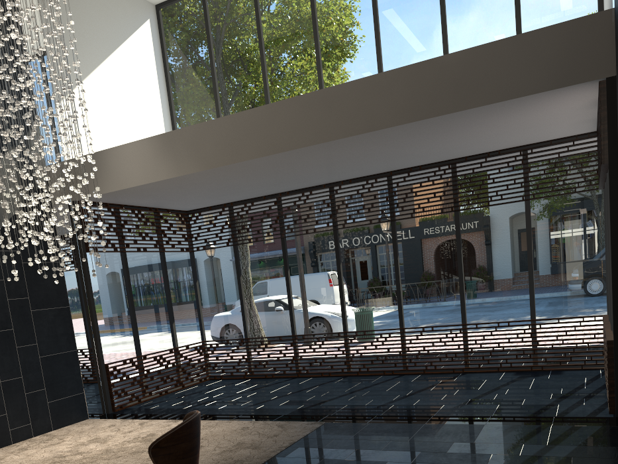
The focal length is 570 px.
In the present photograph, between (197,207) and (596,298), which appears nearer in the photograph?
(596,298)

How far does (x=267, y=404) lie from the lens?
6.85 meters

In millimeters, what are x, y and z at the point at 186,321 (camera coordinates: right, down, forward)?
(-1997, 1426, 9226)

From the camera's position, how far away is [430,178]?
7.95 m

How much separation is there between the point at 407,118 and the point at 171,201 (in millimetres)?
4036

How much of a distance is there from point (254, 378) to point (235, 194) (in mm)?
2893

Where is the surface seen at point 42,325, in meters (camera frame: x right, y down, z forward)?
(-3.21, 1.11, 6.80)

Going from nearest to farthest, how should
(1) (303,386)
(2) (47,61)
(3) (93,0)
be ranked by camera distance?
(2) (47,61) < (1) (303,386) < (3) (93,0)

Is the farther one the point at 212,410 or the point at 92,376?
the point at 92,376

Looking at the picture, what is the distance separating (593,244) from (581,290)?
546mm

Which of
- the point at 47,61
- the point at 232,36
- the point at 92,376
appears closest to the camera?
the point at 47,61

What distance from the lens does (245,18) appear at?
9.25m

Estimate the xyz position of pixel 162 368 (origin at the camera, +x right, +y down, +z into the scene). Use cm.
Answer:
(-222, 203, 841)

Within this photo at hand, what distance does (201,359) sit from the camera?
9.40 m

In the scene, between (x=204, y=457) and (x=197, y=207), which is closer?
(x=204, y=457)

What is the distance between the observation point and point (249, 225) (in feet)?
29.7

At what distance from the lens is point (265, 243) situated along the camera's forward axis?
9.02 m

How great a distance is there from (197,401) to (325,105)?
416 centimetres

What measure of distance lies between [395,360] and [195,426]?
5.98 m

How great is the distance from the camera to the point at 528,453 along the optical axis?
406 centimetres

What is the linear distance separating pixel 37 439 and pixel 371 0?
6.92 m

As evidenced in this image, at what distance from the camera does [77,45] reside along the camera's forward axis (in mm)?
8273

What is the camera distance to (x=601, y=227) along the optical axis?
23.0ft
